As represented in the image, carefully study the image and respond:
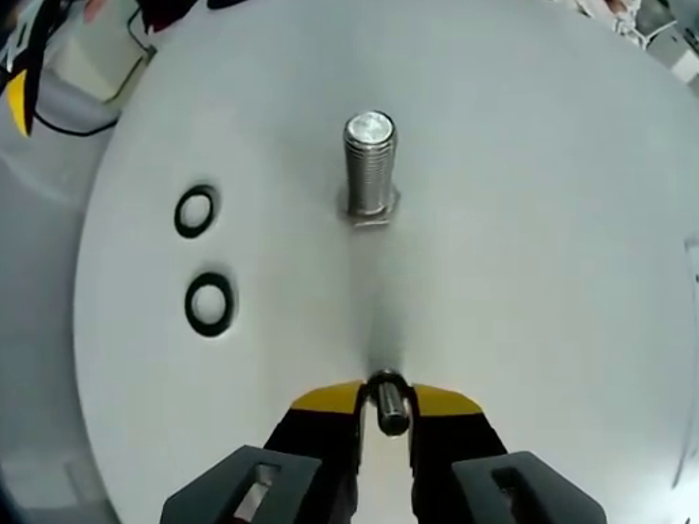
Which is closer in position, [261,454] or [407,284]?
[261,454]

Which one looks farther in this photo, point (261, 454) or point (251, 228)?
point (251, 228)

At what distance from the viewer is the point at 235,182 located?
6.50 inches

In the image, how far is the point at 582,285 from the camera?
13.9cm

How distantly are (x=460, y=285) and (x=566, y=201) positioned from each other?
0.104 metres

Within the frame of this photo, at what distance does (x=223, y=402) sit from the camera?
13.5 centimetres

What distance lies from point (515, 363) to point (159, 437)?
0.223 metres

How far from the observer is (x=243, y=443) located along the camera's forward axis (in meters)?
0.129

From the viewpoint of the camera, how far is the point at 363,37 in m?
0.196

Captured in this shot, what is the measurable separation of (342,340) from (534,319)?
10.8 cm

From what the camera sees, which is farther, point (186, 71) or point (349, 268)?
point (186, 71)

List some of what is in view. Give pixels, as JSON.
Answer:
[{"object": "small silver bolt", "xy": [391, 403]}]

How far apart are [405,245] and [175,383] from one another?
15.8cm

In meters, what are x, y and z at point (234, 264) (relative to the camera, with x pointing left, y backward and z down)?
(0.065, -0.153, 0.001)

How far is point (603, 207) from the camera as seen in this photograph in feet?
0.492

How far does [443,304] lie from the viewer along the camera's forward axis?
0.142m

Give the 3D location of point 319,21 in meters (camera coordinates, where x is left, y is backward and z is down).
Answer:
(0.036, -0.207, -0.234)

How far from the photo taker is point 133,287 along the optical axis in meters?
0.153
